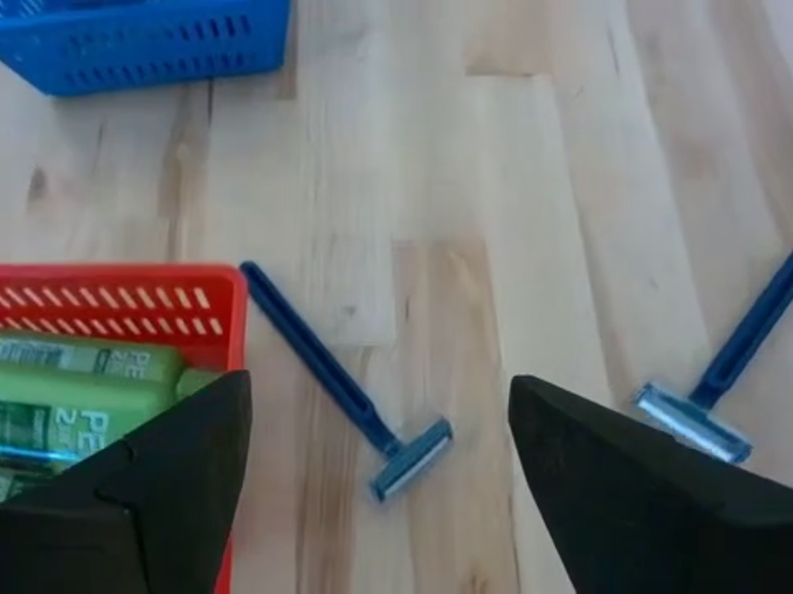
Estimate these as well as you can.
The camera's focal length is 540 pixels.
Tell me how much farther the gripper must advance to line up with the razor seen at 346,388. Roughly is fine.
Roughly 9 cm
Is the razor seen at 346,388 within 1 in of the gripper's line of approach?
Nope
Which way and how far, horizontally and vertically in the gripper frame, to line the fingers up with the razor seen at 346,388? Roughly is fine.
Left 1 cm and down 5 cm
